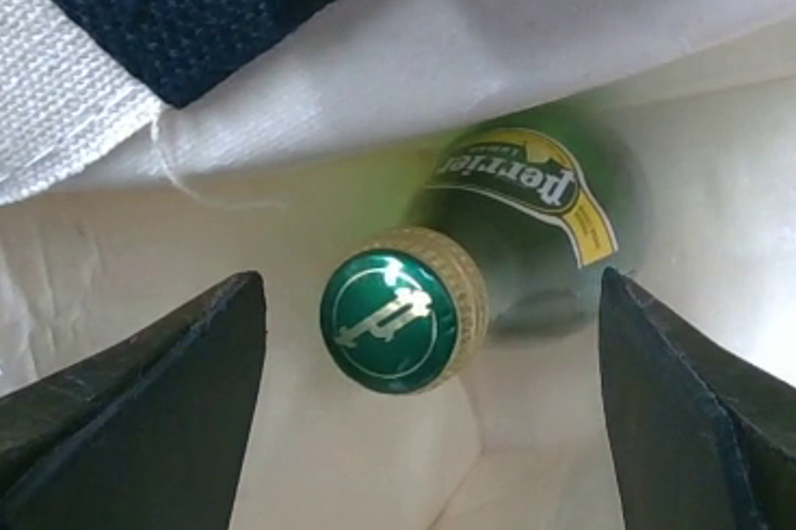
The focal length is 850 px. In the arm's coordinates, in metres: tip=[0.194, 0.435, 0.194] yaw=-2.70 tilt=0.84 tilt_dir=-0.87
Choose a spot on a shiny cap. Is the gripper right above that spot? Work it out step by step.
Shiny cap: pixel (405, 303)
Going straight down, the gripper lands at: (427, 290)
Gap right in the picture ≈ -0.001 m
Gap up in the picture ≈ 0.000 m
Picture right, in the arm's axes = (cos(yaw), sin(yaw)) = (cos(-2.70), sin(-2.70)) = (-0.904, -0.427)
Picture up, in the arm's axes = (-sin(yaw), cos(yaw)) = (0.427, -0.904)
Move = gap right * picture right + gap up * picture up = -0.001 * (-0.904, -0.427) + 0.000 * (0.427, -0.904) = (0.001, 0.000) m
Goal = tip + move = (0.194, 0.435) + (0.001, 0.000) = (0.195, 0.435) m
Distance to move = sqrt(0.001^2 + 0.000^2) = 0.001 m
Lined up (within 0.02 m)? 0.001 < 0.02, so yes
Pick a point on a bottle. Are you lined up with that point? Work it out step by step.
Bottle: pixel (531, 202)
Going straight down, the gripper lands at: (427, 290)
Gap right in the picture ≈ 0.008 m
Gap up in the picture ≈ 0.012 m
Picture right, in the arm's axes = (cos(yaw), sin(yaw)) = (cos(-2.70), sin(-2.70)) = (-0.904, -0.427)
Picture up, in the arm's axes = (-sin(yaw), cos(yaw)) = (0.427, -0.904)
Move = gap right * picture right + gap up * picture up = 0.008 * (-0.904, -0.427) + 0.012 * (0.427, -0.904) = (-0.002, -0.014) m
Goal = tip + move = (0.194, 0.435) + (-0.002, -0.014) = (0.192, 0.421) m
Distance to move = sqrt((-0.002)^2 + (-0.014)^2) = 0.014 m
Lined up (within 0.02 m)? 0.014 < 0.02, so yes
